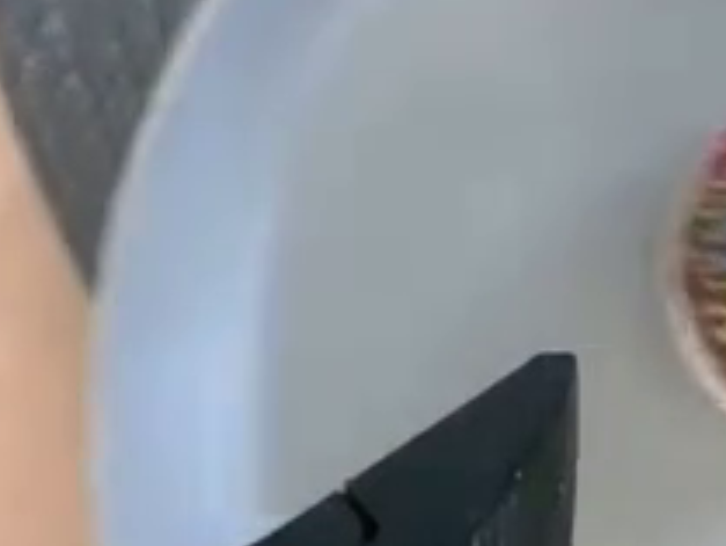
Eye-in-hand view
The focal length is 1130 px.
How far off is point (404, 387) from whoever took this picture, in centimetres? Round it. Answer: Approximately 14 cm.
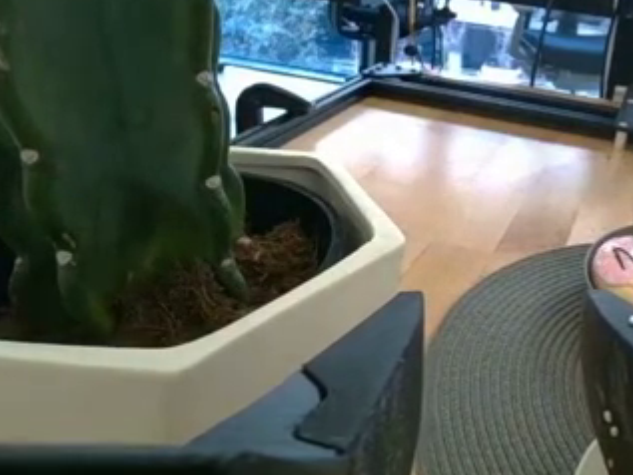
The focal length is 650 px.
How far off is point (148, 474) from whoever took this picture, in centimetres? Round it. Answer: Approximately 4 cm.
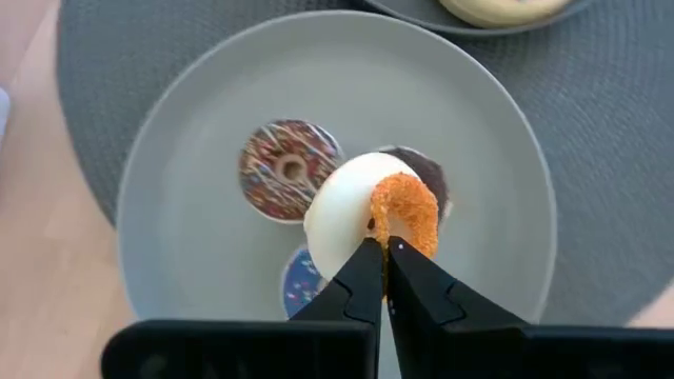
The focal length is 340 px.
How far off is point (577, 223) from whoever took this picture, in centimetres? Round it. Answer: Approximately 18 cm.
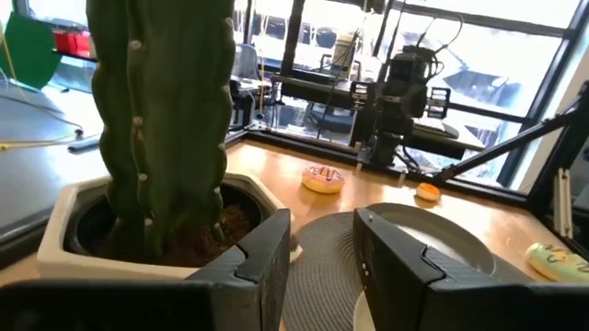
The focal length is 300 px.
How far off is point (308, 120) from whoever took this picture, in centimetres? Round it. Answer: Approximately 141 cm.
